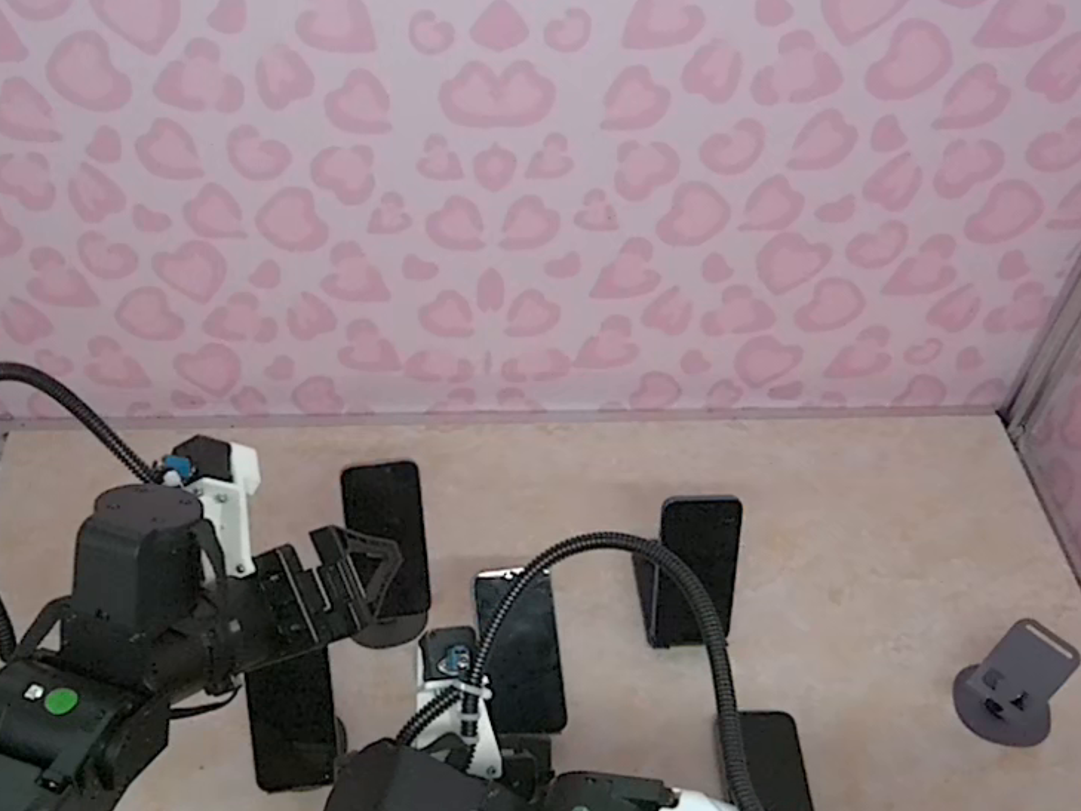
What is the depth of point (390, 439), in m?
1.213
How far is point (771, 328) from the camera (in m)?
1.179
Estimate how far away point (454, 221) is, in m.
1.074
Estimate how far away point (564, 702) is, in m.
0.961
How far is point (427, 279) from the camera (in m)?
1.124
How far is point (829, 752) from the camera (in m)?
0.981
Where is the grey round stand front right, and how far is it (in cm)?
(1006, 699), 95.7 cm
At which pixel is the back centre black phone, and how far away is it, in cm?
(384, 497), 97.2 cm
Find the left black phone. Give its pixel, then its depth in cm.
(291, 710), 90.9 cm
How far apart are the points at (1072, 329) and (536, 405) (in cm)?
56.4
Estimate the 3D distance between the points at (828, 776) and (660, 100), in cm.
61.3
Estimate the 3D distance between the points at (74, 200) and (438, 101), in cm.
35.6
